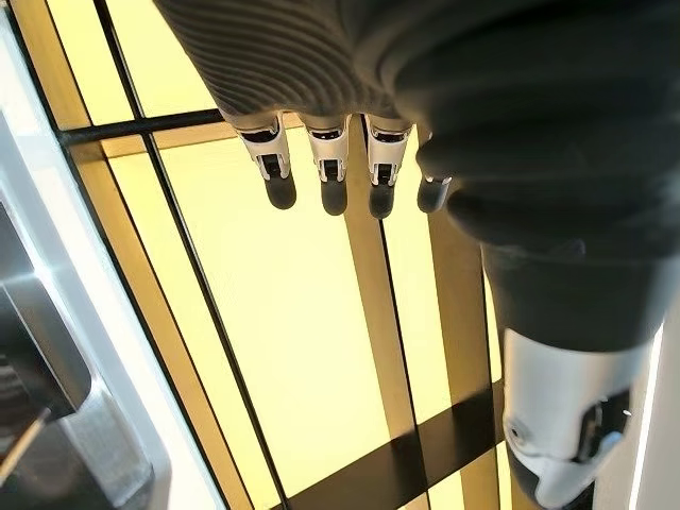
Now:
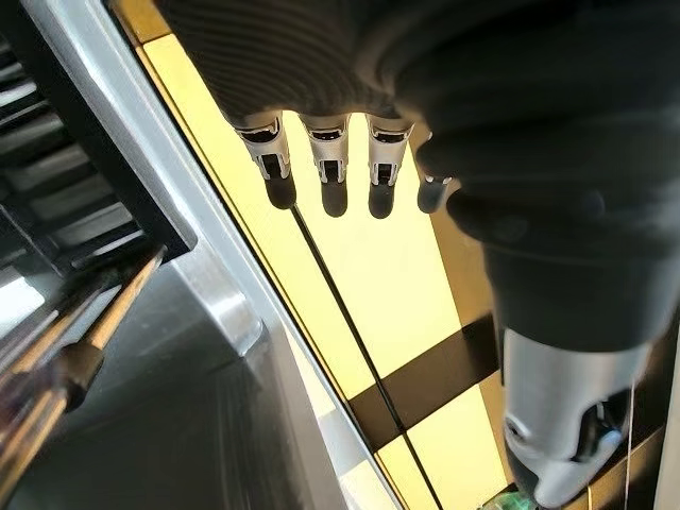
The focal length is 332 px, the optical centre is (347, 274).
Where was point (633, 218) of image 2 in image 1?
on the gripper
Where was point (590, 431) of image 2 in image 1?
on the gripper
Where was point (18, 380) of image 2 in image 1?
out of view
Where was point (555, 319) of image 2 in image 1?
on the gripper
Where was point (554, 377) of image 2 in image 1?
on the gripper
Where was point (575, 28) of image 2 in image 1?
on the gripper
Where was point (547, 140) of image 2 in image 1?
on the gripper
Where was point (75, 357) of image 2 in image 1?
out of view
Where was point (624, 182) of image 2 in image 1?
on the gripper
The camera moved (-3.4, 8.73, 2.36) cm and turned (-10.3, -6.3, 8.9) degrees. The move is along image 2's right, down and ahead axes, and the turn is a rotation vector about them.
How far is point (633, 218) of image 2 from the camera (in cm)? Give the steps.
Same point in image 1: it moves with the camera, so can't triangulate
Depth: about 5.2 cm
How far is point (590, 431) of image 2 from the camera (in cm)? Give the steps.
Same point in image 1: it moves with the camera, so can't triangulate
Depth: about 7.4 cm
